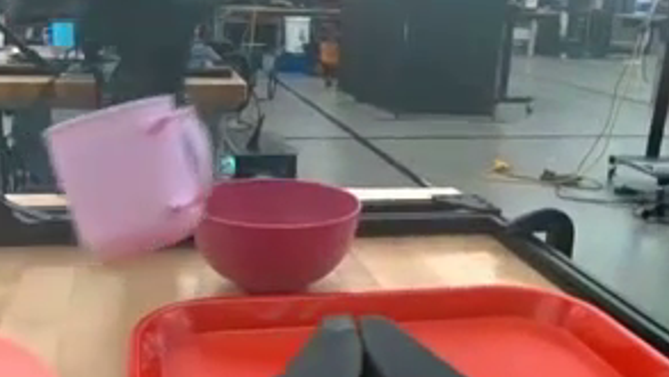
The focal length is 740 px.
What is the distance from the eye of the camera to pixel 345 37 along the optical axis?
6.01 meters

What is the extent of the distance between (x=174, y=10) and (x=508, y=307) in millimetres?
352

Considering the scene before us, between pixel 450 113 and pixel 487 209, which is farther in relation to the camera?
pixel 450 113

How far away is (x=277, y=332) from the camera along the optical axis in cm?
56.4

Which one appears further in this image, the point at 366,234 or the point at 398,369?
the point at 366,234

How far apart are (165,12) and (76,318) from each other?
250 mm

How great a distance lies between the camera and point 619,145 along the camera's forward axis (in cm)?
556.1

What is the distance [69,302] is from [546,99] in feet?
19.86

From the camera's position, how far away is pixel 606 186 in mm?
5126

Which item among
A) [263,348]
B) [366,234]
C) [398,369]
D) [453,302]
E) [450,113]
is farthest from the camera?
[450,113]

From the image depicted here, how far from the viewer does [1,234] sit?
28.01 inches

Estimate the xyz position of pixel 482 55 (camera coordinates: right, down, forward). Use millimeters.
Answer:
(1143, -1020, 5882)

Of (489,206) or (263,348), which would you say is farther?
(489,206)

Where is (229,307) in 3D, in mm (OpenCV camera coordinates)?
(-82, 92, 560)

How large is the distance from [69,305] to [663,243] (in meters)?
4.08

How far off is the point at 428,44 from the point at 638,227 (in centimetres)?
222.0

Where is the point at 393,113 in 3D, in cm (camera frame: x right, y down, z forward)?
(46.6, -59.6, 601.4)

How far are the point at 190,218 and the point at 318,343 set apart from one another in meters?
0.40

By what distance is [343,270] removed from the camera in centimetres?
70.2

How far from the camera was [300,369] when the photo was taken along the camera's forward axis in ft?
0.28

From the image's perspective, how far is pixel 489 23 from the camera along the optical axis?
19.128 ft

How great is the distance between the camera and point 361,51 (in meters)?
5.98

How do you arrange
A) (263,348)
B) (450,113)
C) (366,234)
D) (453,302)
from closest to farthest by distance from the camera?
(263,348) → (453,302) → (366,234) → (450,113)
